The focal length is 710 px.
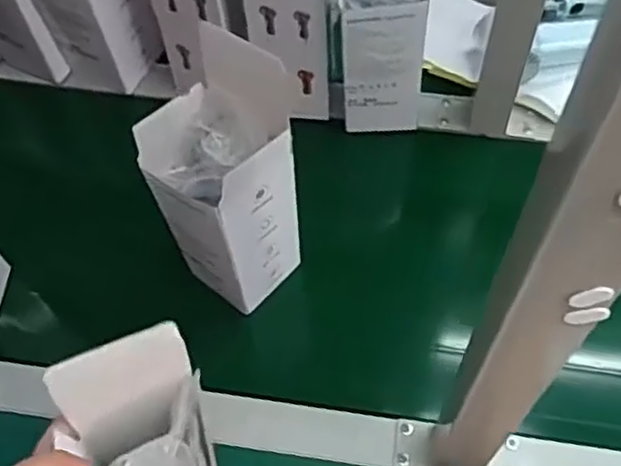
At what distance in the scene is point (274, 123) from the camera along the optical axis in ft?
1.580

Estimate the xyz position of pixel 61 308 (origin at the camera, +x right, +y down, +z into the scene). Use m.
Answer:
(-0.259, 0.081, 0.742)

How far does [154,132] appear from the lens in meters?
0.504

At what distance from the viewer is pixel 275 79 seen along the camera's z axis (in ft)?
1.524

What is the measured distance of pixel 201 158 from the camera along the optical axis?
0.523 metres

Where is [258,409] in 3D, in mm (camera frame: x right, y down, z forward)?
(-42, 148, 575)

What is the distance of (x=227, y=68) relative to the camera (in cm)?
47.8

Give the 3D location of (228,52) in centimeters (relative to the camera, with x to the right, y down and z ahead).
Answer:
(-5.2, -11.4, 46.8)

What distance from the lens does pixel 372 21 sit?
23.54 inches

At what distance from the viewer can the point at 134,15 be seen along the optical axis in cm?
70.8

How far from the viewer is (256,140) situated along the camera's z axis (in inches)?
19.36

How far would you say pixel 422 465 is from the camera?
544 mm
